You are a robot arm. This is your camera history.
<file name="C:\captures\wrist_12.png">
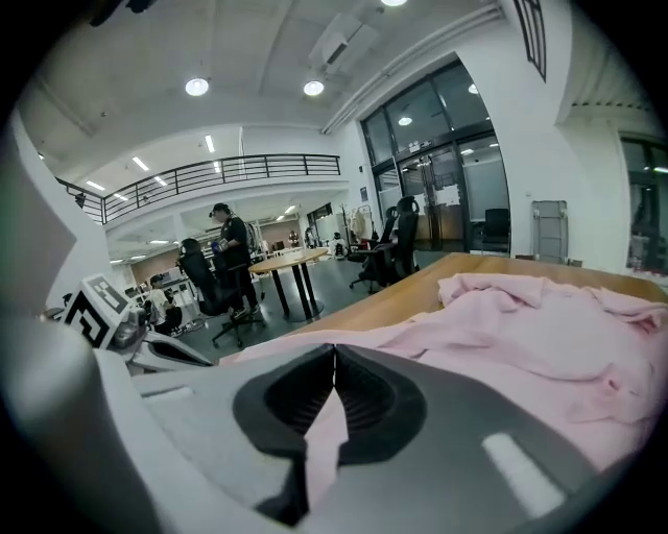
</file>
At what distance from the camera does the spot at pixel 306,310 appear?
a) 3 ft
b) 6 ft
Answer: b)
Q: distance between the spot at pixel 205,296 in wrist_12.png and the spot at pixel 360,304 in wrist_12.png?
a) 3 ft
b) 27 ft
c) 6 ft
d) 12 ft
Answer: c)
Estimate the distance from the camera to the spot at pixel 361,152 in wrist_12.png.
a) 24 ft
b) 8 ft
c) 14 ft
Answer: c)
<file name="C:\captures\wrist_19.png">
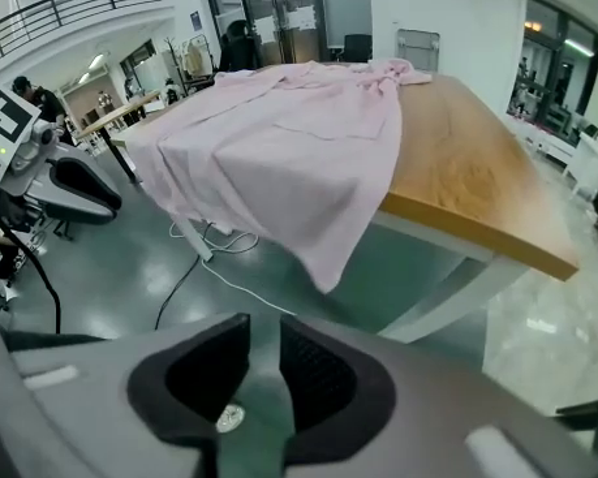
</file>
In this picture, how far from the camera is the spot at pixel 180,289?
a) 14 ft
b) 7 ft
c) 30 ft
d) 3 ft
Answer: d)
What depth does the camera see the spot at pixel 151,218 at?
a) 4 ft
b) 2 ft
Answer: a)
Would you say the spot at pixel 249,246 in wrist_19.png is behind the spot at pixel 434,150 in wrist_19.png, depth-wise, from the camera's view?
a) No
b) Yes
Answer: b)
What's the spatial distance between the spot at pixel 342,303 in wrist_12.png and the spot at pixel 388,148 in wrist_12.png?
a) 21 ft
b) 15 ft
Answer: b)
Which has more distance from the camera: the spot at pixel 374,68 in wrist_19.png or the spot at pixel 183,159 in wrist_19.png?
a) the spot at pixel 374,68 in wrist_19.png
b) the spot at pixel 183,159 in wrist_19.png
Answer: a)
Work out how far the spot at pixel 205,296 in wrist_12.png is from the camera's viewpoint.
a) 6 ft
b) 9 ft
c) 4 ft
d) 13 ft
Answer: c)
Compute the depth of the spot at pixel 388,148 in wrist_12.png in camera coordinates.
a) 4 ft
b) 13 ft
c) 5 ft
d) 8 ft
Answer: b)
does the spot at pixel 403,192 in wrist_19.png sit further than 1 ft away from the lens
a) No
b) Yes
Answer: a)
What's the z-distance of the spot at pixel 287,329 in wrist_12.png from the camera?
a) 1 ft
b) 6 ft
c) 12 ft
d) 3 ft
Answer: b)
